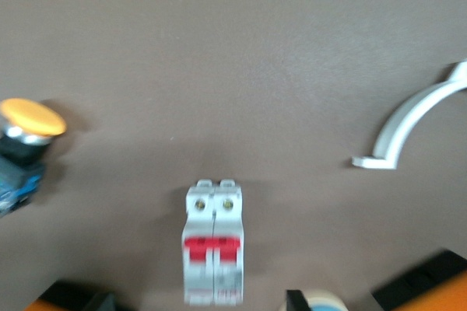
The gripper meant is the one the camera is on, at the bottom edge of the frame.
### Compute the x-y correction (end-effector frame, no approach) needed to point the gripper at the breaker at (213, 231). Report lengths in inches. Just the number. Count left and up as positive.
(-0.3, +1.3)

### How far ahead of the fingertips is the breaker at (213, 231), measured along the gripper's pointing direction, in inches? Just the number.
0.6

